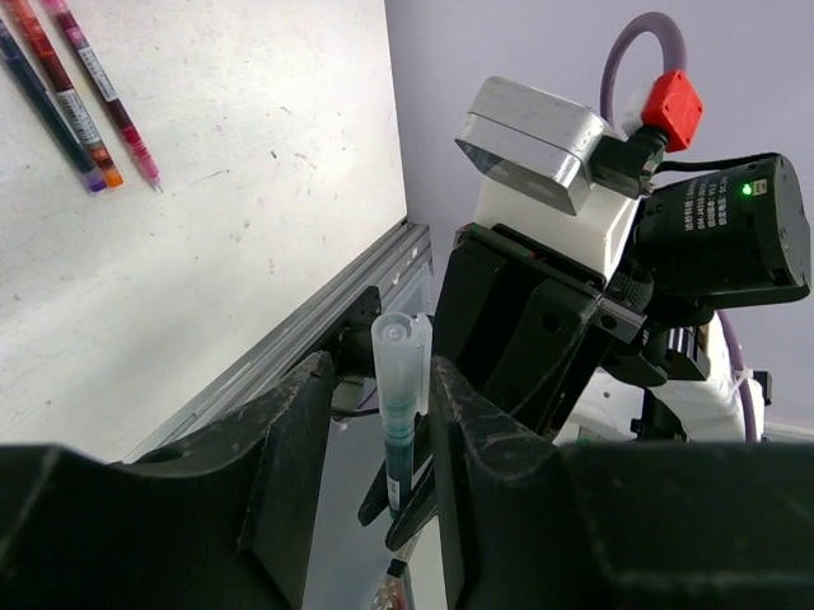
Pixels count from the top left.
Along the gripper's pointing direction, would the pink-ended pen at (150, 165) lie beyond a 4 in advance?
Yes.
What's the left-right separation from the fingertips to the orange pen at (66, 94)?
18.1 cm to the left.
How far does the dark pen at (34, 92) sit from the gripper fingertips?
25.9 cm.
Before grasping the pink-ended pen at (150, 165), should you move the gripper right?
No.
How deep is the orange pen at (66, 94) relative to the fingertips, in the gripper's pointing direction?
18.5 cm.
